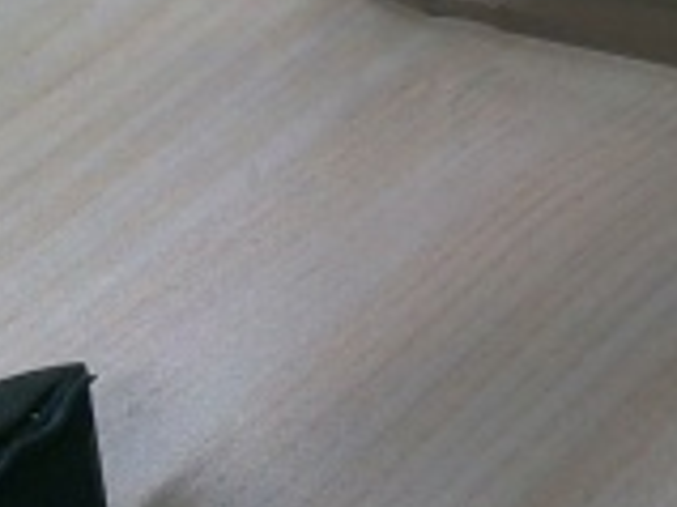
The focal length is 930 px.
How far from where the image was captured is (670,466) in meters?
0.099

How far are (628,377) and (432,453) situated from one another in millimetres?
25

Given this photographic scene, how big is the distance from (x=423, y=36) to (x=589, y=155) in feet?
0.102

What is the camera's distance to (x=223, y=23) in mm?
142

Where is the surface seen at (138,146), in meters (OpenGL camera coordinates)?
(-0.026, 0.014, -0.132)

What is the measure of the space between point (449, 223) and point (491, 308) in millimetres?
13

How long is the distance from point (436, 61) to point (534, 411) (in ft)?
0.179

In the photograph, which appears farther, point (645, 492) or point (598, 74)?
point (598, 74)

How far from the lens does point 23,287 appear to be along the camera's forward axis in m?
0.122

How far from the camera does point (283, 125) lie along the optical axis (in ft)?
0.429

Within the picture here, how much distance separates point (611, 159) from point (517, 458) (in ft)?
0.145

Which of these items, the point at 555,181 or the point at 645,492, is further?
the point at 555,181

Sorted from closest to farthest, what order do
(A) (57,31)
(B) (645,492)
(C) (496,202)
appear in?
1. (B) (645,492)
2. (C) (496,202)
3. (A) (57,31)

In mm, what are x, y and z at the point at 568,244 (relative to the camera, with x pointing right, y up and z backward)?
(29, 1, -116)

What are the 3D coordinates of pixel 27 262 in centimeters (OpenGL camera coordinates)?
(-3.9, -0.1, -12.4)

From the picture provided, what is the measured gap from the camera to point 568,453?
0.333 feet

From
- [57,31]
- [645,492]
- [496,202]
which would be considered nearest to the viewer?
[645,492]

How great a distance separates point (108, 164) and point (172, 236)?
15 mm

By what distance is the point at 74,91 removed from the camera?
0.138m

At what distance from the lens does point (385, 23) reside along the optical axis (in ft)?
0.456

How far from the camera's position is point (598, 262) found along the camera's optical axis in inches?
4.49

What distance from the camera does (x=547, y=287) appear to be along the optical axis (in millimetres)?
113
